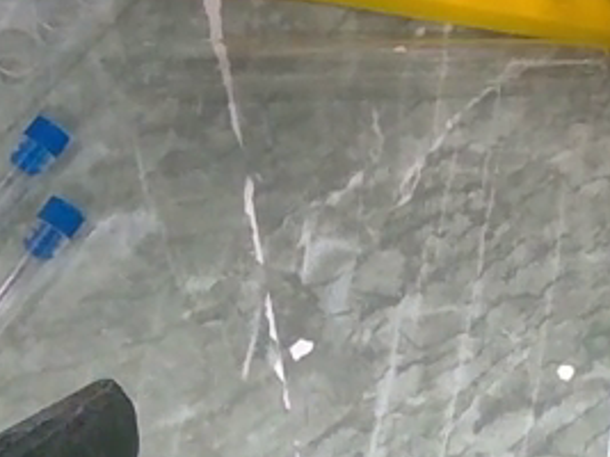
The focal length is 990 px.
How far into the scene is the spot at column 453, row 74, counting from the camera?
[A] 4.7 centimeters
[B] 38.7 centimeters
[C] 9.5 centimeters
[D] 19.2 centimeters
[B] 38.7 centimeters

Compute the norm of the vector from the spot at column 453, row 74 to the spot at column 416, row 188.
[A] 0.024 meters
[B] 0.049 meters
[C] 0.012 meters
[B] 0.049 meters

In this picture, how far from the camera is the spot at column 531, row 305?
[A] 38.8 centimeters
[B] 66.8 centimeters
[A] 38.8 centimeters

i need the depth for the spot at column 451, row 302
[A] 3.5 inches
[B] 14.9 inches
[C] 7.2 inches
[B] 14.9 inches

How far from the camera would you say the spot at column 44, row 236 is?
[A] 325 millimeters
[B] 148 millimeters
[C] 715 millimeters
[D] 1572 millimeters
[A] 325 millimeters

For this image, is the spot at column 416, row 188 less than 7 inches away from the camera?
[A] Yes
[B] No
[B] No

